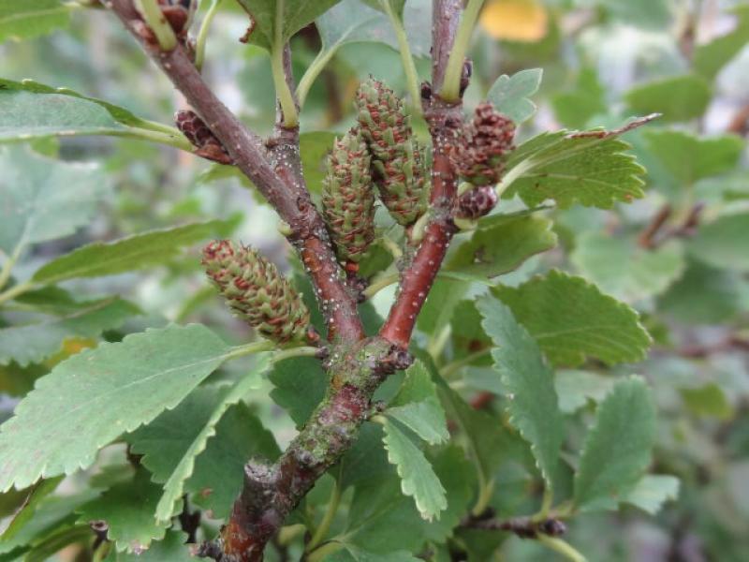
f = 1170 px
please estimate depth for the immature cone-like catkin at (392, 152)
(Unit: centimetres) Just the number.
12.6
Find the distance between the leaf petiole at (326, 518) and the camera. (Unit: centimetres) Just the number.
13.7
Quick one: the green leaf at (124, 254) or the point at (88, 107), which is farther out from the camera?
green leaf at (124, 254)
What margin of depth does the point at (86, 324) have over the point at (8, 117) in centimetres? Just the number.
3.9
what depth is the point at (472, 156) at
(Unit: centimetres) Just the number.
11.6
